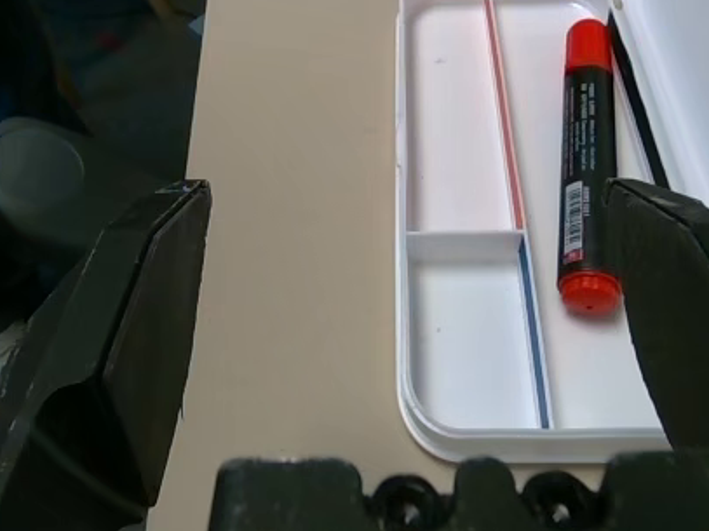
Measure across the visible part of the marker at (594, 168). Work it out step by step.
True span ~ 1.7 cm
Edge pixels: (561, 168), (615, 168)
Apparent span = 615 - 561 = 54 px
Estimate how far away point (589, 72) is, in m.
0.247
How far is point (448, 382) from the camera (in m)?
0.193
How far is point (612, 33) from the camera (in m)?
0.269
